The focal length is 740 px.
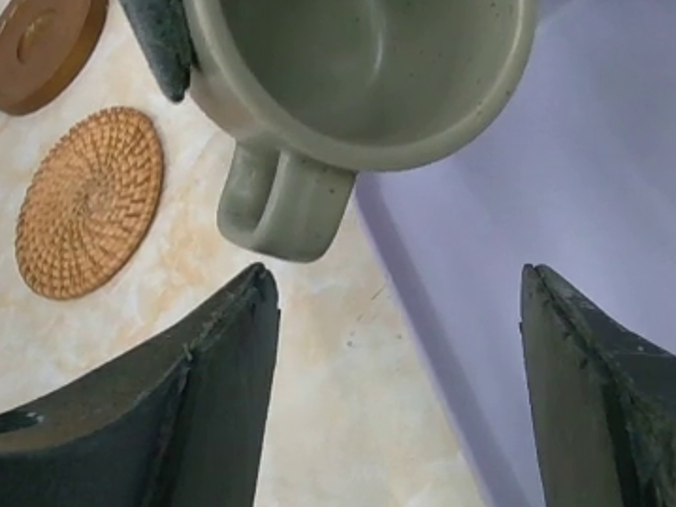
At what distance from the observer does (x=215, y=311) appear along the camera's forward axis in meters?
0.12

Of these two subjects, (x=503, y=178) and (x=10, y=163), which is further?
(x=10, y=163)

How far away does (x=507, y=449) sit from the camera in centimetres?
23.6

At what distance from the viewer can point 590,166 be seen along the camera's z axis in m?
0.25

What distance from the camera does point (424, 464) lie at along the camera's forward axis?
0.25m

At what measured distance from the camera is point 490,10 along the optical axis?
0.454 ft

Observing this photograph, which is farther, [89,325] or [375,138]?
[89,325]

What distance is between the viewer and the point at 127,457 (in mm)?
72

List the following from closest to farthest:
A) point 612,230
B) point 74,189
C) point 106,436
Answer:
point 106,436, point 612,230, point 74,189

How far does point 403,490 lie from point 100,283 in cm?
19.4

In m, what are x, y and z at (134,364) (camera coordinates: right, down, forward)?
(-0.026, 0.014, 0.098)

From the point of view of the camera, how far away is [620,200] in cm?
23.9

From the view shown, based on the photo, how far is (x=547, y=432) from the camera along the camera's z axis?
0.412 ft

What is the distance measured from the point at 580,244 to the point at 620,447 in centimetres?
16.8

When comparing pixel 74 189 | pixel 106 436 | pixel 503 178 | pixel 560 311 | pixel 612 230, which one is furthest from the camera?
pixel 74 189

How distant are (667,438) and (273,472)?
232 millimetres

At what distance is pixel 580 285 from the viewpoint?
0.781 ft

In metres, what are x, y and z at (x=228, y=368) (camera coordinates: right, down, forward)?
(-0.016, 0.017, 0.111)

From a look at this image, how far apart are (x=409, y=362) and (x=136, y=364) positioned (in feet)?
0.59

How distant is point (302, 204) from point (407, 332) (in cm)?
14.1

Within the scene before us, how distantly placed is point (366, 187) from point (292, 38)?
0.14 metres

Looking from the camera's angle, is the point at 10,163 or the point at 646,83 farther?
the point at 10,163

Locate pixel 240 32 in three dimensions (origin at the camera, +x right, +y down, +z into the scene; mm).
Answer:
(-20, -45, 150)
